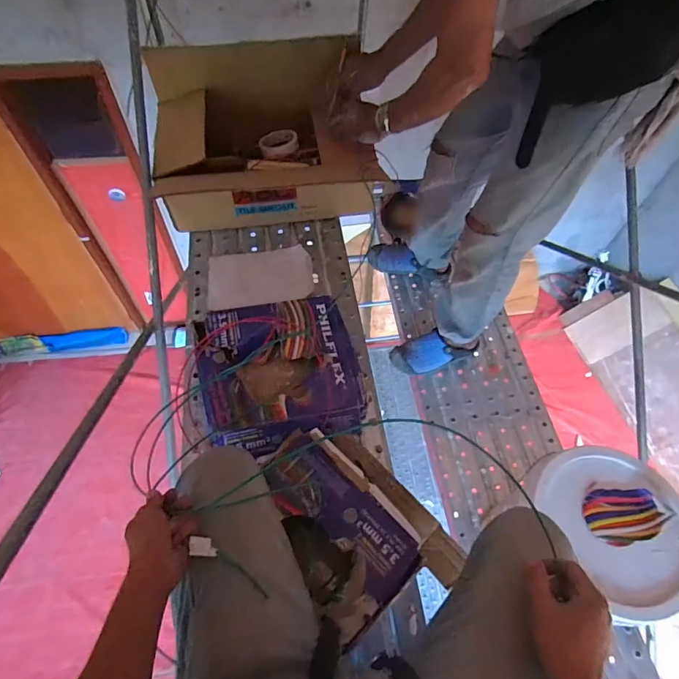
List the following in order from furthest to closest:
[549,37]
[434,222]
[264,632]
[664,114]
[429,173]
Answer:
[434,222]
[429,173]
[664,114]
[549,37]
[264,632]

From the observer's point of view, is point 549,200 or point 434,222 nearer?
point 549,200

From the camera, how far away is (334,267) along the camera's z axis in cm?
102.6

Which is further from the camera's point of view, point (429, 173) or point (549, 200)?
point (429, 173)

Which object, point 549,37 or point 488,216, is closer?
point 549,37

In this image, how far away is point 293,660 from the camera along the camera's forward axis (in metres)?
0.413

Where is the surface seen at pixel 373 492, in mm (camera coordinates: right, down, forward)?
(55, 248, 702)

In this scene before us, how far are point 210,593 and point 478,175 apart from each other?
106.1 centimetres

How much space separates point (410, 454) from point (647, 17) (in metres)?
2.129

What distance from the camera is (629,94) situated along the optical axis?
71.1 cm

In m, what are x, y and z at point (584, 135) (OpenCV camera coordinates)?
(0.437, -0.362, 0.770)

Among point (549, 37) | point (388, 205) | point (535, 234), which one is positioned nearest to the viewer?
point (549, 37)

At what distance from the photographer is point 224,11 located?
5.964 ft

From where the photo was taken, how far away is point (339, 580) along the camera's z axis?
688 millimetres

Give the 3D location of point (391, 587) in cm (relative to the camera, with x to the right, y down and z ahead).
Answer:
(7.7, 36.3, 63.2)

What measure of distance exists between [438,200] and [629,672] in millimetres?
1237

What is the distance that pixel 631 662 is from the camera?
995 millimetres

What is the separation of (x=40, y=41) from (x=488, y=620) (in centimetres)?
256.4

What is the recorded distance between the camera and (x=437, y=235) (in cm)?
133.8

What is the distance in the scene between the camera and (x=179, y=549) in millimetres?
476

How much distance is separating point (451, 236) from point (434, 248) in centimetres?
7.7

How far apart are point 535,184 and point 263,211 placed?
0.587m

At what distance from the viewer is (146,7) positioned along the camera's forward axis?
3.818 ft
